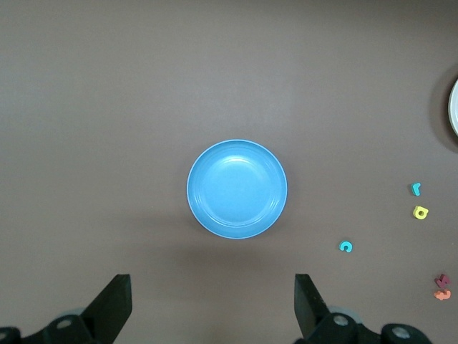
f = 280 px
Do you know how wide the blue plate is?
A) 23 inches
B) 13 inches
C) 8 inches
C) 8 inches
